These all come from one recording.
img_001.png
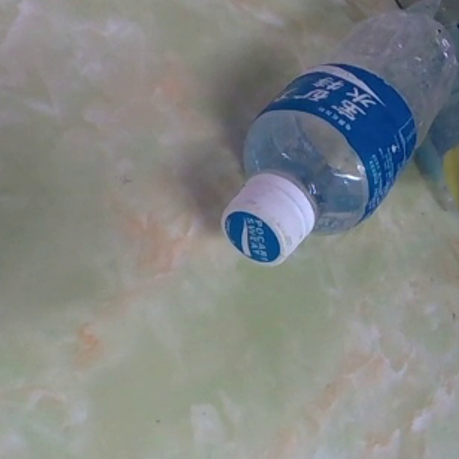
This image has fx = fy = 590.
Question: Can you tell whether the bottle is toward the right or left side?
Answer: right

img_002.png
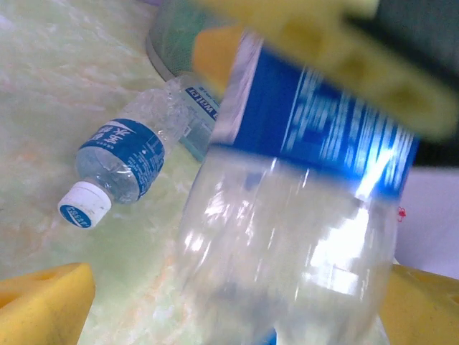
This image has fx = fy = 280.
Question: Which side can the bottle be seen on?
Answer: left

